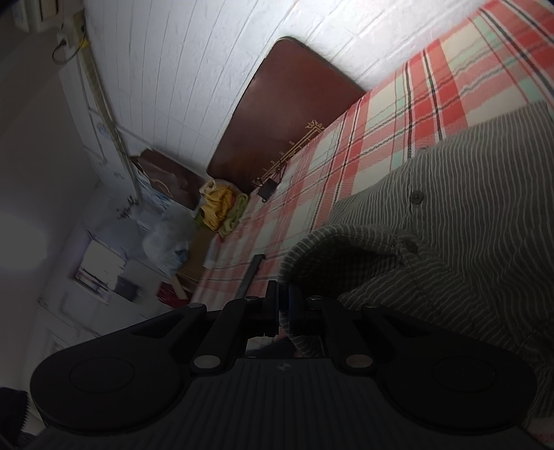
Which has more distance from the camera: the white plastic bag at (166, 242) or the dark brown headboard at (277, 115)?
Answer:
The white plastic bag.
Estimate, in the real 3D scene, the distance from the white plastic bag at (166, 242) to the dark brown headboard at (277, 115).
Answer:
110.9 cm.
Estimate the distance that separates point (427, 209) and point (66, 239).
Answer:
298.5 cm.
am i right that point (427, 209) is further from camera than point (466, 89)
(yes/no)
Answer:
No.
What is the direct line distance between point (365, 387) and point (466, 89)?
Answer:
34.0 cm.
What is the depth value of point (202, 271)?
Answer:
139.4 cm.
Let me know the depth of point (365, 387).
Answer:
4.8 cm.
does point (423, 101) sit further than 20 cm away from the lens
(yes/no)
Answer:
Yes.
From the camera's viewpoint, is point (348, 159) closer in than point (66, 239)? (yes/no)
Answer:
Yes.
